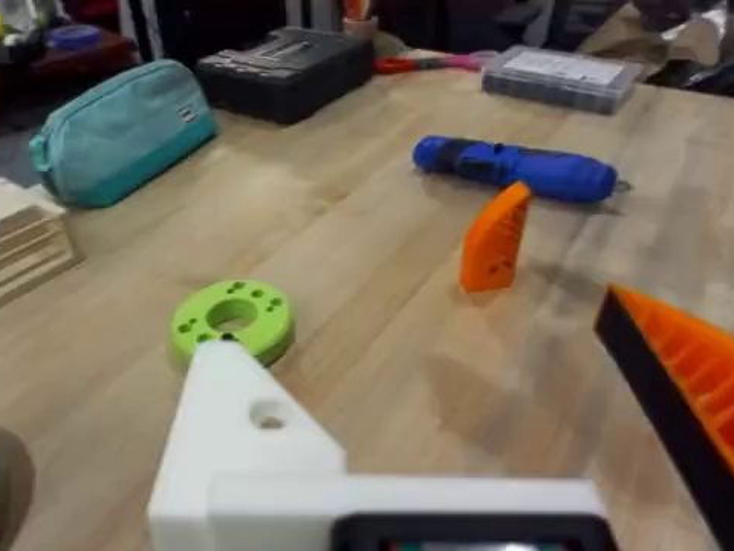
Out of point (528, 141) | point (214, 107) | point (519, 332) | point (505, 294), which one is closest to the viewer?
point (519, 332)

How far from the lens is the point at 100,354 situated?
0.40m

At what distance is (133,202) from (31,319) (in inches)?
7.27

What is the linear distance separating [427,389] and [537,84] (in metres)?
0.56

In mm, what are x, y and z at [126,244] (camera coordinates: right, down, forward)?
(-228, -30, 517)

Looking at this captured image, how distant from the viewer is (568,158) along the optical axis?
55.3cm

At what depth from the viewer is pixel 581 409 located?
36.6 cm

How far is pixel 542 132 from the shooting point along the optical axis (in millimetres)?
713

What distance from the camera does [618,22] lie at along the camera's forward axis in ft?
4.62

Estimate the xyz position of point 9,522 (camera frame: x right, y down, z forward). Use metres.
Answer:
(-0.198, 0.137, 0.298)

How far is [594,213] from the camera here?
0.56 metres

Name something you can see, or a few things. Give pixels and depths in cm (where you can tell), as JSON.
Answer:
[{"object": "green ring", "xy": [233, 319]}, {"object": "bench", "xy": [363, 262], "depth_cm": 49.2}, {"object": "orange wedge", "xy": [496, 238], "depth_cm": 43.1}, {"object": "screwdriver", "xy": [516, 166], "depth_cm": 56.6}]

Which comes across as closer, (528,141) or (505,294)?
(505,294)

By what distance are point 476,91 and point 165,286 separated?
567 mm

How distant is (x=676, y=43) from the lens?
1422 millimetres

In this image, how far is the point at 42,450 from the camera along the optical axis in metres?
0.34

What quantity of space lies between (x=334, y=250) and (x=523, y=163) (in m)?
0.21
